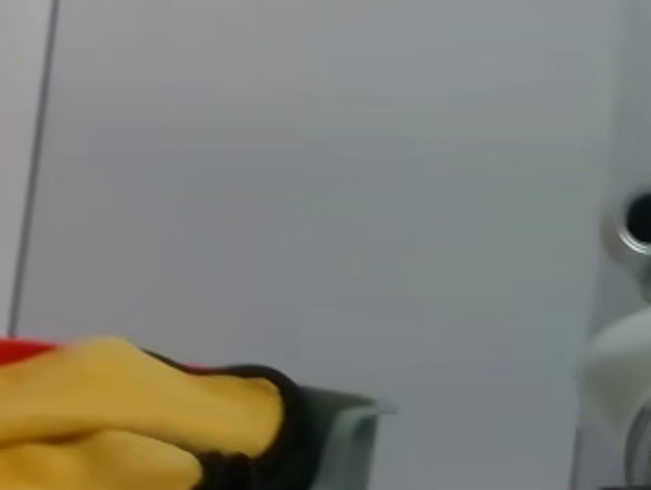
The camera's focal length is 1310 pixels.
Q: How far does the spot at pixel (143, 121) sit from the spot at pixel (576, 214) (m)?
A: 0.312 m.
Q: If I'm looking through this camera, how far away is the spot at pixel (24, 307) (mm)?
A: 950 mm.
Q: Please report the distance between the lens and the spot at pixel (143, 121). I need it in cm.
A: 94.1 cm.
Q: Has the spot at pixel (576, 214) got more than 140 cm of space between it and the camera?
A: No.
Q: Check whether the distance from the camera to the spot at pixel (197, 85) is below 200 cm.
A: Yes.
